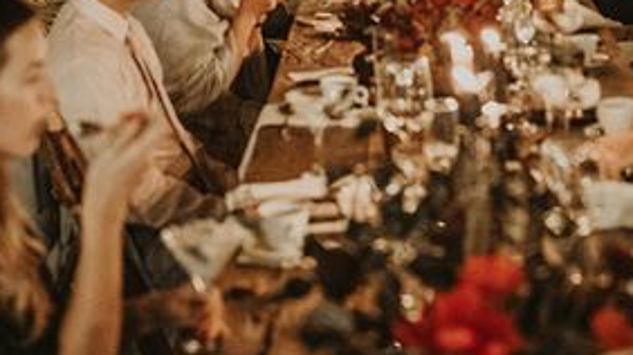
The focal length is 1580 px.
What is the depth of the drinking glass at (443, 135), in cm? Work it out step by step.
Edges: (441, 97), (439, 172)
Real span: about 16.2 cm
Span in pixels = sqrt((441 - 439)^2 + (172 - 97)^2) = 75 px
Depth = focal length * real span / span in pixels = 1580 * 16.2 / 75 = 341.3 cm
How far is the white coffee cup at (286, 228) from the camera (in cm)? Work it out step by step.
Edges: (283, 199), (283, 265)
Real span: about 12.5 cm
Span in pixels = 265 - 199 = 66 px
Depth = focal length * real span / span in pixels = 1580 * 12.5 / 66 = 299.2 cm
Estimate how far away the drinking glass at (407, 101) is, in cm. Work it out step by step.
Edges: (400, 58), (400, 137)
Real span: about 19.1 cm
Span in pixels = 137 - 58 = 79 px
Depth = focal length * real span / span in pixels = 1580 * 19.1 / 79 = 382.0 cm
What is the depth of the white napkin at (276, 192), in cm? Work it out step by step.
Edges: (226, 195), (327, 186)
Real span: about 21.4 cm
Span in pixels = sqrt((327 - 226)^2 + (195 - 186)^2) = 101 px
Depth = focal length * real span / span in pixels = 1580 * 21.4 / 101 = 334.8 cm
